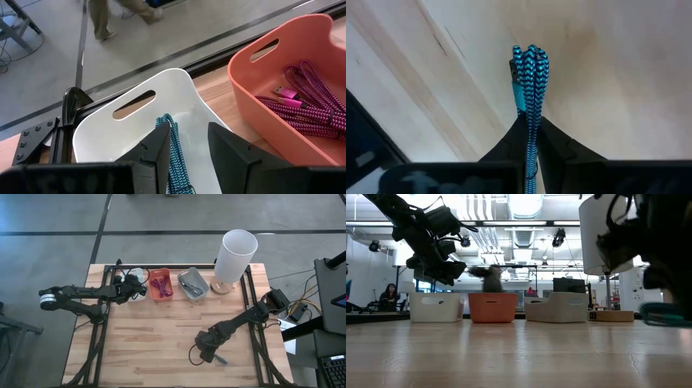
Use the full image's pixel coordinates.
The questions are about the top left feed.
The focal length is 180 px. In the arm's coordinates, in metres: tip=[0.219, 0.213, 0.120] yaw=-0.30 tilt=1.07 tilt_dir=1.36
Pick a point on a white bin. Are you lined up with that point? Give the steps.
White bin: at (135, 123)
Spot straight below the gripper: (202, 181)
Offset right in the image ≈ -0.074 m
Offset up in the image ≈ 0.064 m
Image right, in the arm's axes = (cos(yaw), sin(yaw)) = (cos(-0.30), sin(-0.30)) = (0.955, -0.296)
Image up, in the arm's axes = (-sin(yaw), cos(yaw)) = (0.296, 0.955)
Move = offset right * image right + offset up * image up = -0.074 * (0.955, -0.296) + 0.064 * (0.296, 0.955) = (-0.052, 0.083) m
New position = tip + move = (0.219, 0.213) + (-0.052, 0.083) = (0.167, 0.296) m
Distance to move = sqrt((-0.052)^2 + 0.083^2) = 0.098 m
Lined up (within 0.02 m)? 0.098 >= 0.02, so no
